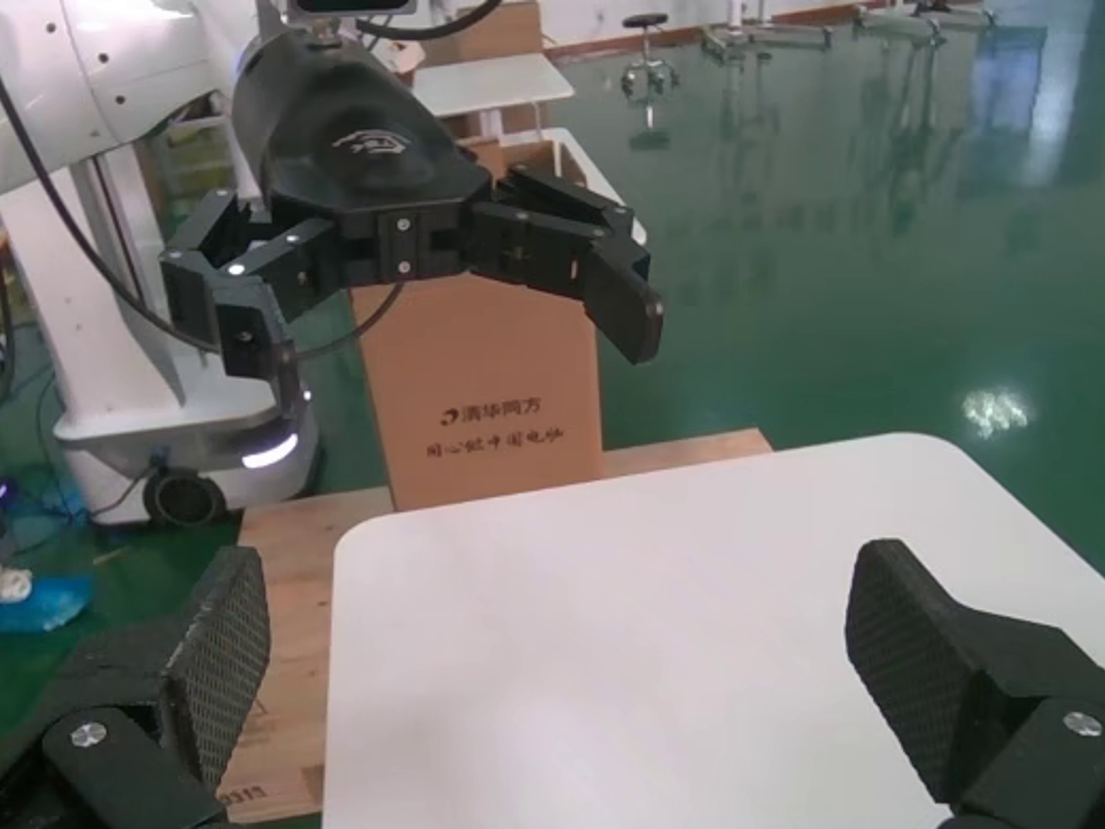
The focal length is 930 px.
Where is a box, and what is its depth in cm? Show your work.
Position in the image: (479, 349)
Edge pixels: (373, 402), (595, 366)
Size in the image = √((595 − 373)² + (402 − 366)²) = 225 px
Actual size ≈ 39.7 cm
Depth = focal length × actual size ÷ size in the image = 930 × 39.7 ÷ 225 = 164.1 cm
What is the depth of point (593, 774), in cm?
58.9
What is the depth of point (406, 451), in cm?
170.1
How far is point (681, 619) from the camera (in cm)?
70.6
